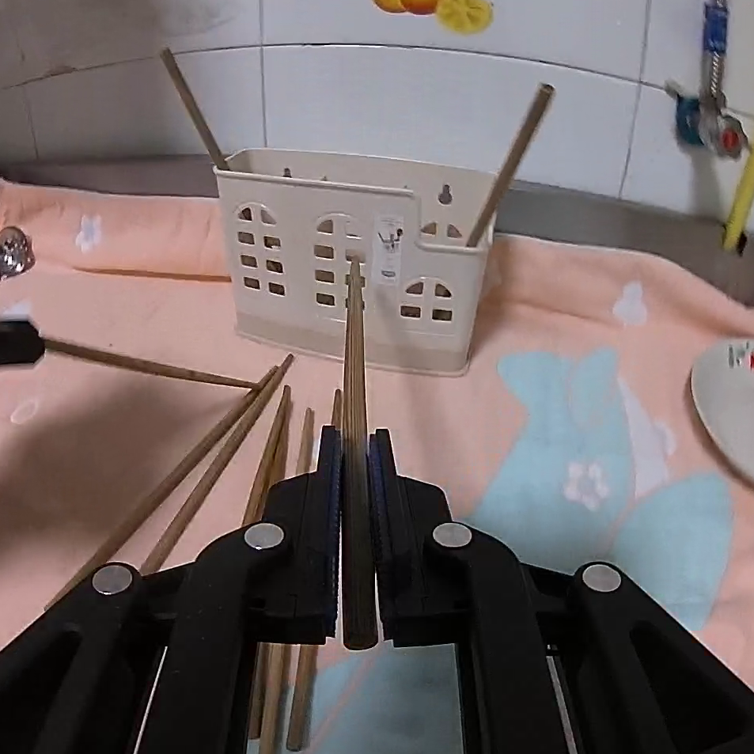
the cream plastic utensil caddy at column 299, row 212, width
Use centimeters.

roughly 19 cm

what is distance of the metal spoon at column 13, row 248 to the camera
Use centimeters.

roughly 49 cm

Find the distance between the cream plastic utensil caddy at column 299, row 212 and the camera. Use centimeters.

roughly 31 cm

